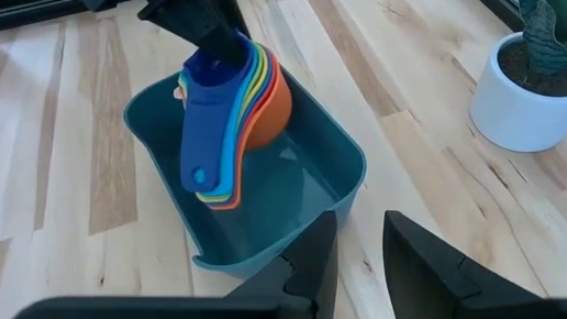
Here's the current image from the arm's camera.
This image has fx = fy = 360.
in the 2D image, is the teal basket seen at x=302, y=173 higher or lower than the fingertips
Higher
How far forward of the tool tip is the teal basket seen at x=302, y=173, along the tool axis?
About 23.9 centimetres
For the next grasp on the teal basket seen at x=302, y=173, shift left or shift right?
Left
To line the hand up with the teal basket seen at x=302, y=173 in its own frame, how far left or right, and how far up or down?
Left by 3.6 centimetres, down by 7.7 centimetres
